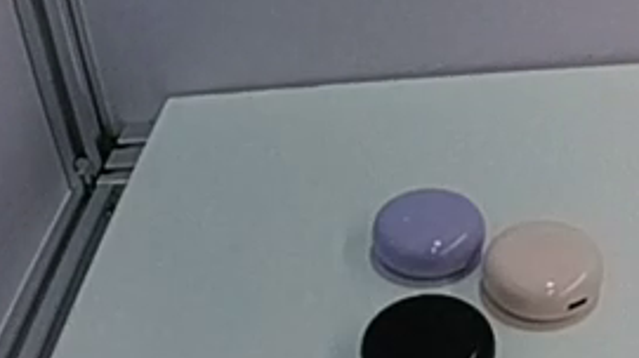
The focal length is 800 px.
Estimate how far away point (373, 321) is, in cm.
29.4
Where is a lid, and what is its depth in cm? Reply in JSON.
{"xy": [427, 229], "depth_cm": 34.3}
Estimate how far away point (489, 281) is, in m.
0.32
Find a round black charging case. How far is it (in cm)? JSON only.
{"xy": [427, 347], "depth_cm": 28.1}
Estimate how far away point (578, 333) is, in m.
0.30
